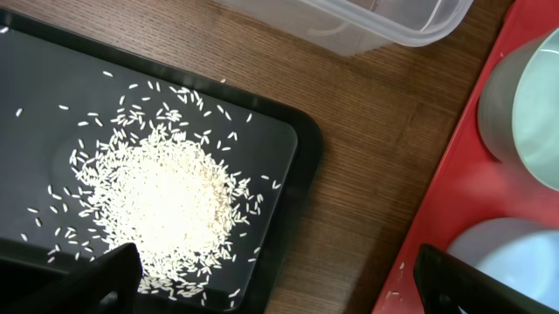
Seen from the camera, the surface at (300, 31) lies at a depth of 8 in.
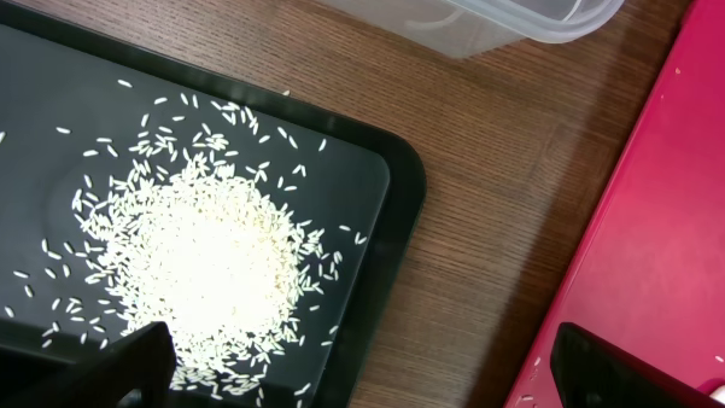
Seen from the camera, the surface at (243, 308) lies at a depth of 9 in.
